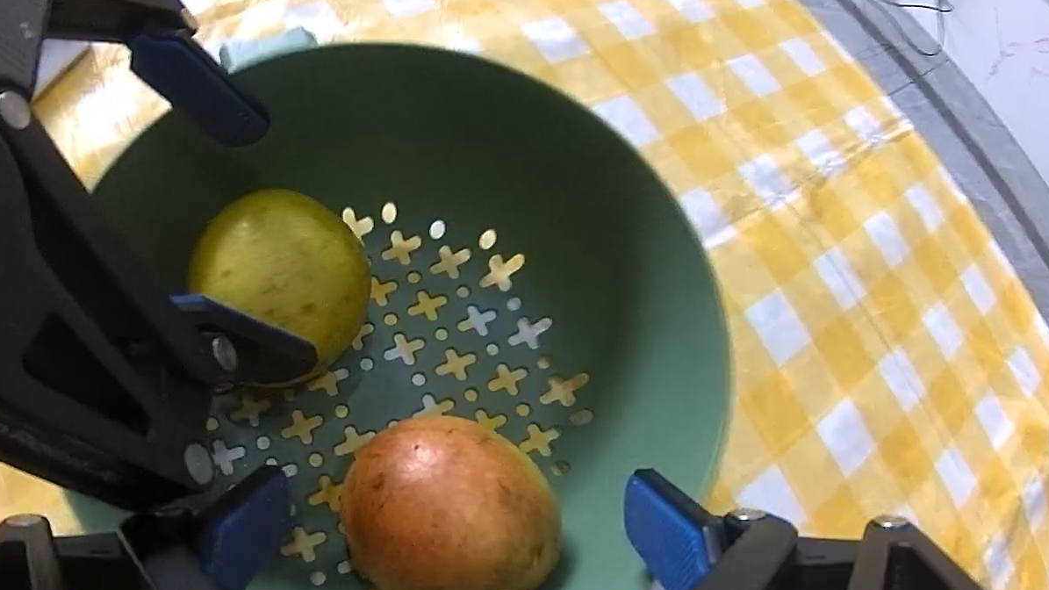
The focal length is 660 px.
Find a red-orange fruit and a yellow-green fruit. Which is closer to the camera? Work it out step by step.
Red-orange fruit: pixel (450, 514), depth ≈ 16.8 cm
Yellow-green fruit: pixel (281, 272), depth ≈ 19.1 cm
Comparison: 16.8 < 19.1
Answer: red-orange fruit
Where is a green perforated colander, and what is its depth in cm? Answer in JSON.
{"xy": [653, 275], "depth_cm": 20.7}
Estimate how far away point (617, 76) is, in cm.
32.3
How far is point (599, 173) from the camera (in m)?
0.212
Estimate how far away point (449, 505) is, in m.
0.169
